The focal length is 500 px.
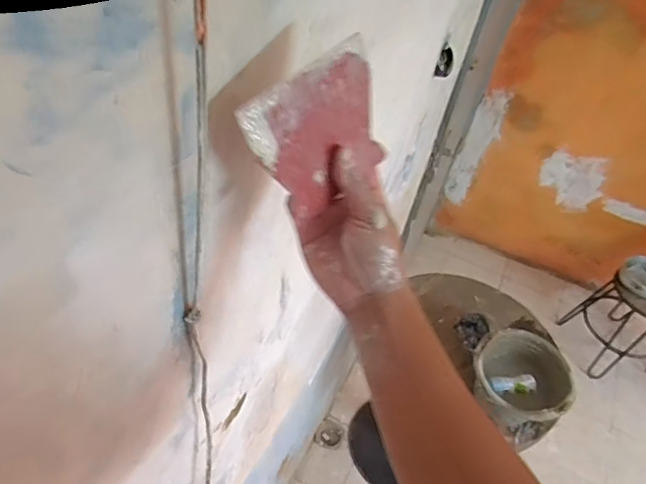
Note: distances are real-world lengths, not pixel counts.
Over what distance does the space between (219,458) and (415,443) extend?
60.2 cm

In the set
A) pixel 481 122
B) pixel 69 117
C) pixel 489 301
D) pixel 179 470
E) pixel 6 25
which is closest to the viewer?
pixel 6 25

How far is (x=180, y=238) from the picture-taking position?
1.274 feet

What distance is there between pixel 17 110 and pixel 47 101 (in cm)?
1.5

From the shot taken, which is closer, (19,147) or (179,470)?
(19,147)

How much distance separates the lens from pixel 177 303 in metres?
0.436

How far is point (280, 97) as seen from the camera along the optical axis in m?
0.353

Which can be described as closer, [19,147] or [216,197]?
[19,147]

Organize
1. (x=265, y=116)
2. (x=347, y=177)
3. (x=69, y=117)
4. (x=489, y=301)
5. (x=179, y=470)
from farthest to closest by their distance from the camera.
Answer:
(x=489, y=301) → (x=179, y=470) → (x=347, y=177) → (x=265, y=116) → (x=69, y=117)

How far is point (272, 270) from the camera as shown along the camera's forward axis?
2.105 feet

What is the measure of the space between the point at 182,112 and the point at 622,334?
2793 mm

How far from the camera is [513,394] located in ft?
4.592

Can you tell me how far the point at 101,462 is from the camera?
1.422 ft

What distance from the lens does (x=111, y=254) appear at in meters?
0.313

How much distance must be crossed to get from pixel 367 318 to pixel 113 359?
20.3cm

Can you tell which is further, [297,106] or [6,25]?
[297,106]

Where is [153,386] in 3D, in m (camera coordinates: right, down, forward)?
(-0.162, 0.138, 0.466)

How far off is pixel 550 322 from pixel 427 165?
143.2cm

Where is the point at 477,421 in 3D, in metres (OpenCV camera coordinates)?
(0.117, 0.138, 0.397)

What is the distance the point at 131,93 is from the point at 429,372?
11.72 inches

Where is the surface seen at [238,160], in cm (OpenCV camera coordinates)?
(-7.1, -6.9, 41.7)

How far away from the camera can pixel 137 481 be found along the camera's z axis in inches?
21.37

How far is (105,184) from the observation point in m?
0.276
